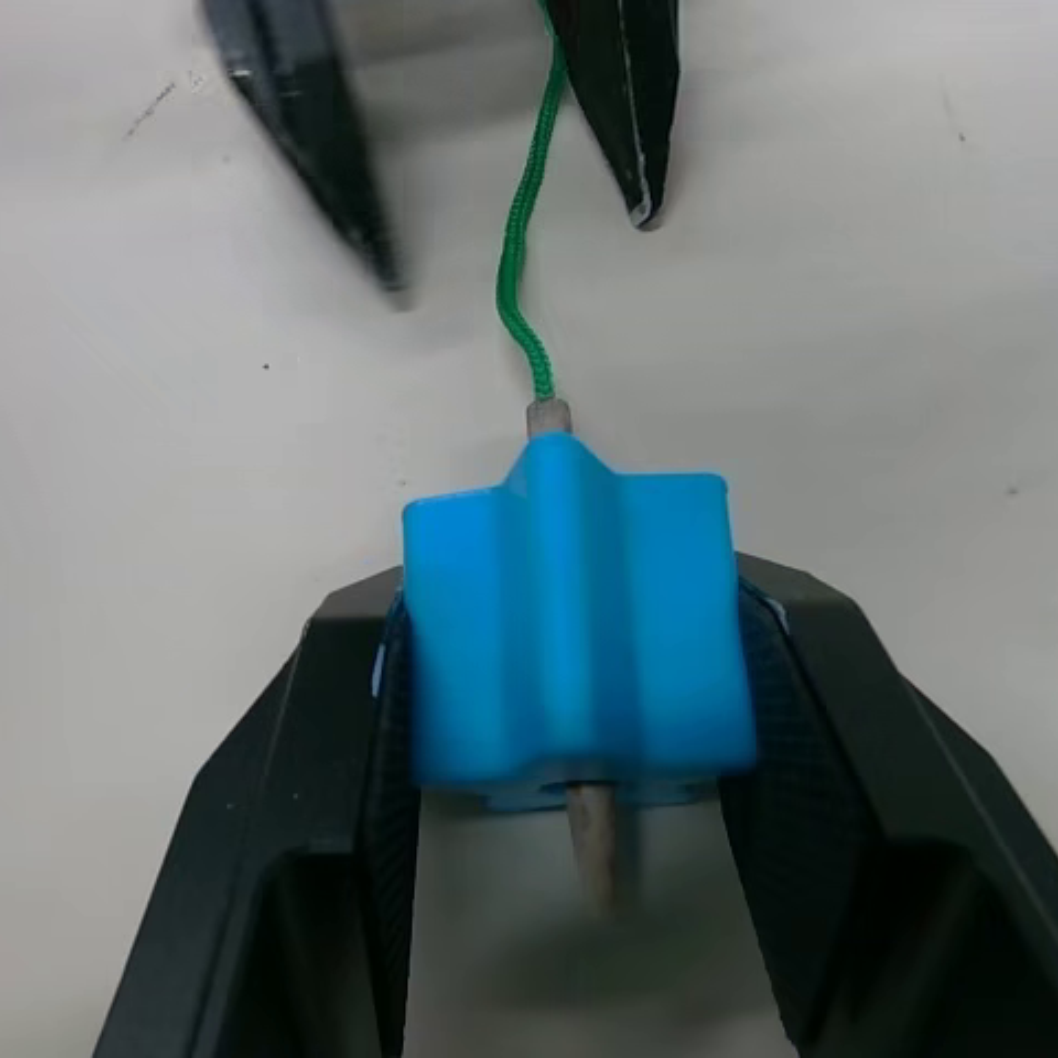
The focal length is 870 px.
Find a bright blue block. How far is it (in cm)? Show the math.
Pixel: (569, 589)
Edges: (565, 436), (586, 779)
Span in the image = sqrt((586 - 565)**2 + (779 - 436)**2) = 344 px
Physical span ~ 3.0 cm
Depth = focal length * physical span / span in the image = 870 * 3.0 / 344 = 7.6 cm
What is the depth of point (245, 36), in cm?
11.3
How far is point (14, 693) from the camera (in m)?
0.104
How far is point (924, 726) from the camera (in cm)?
6.4
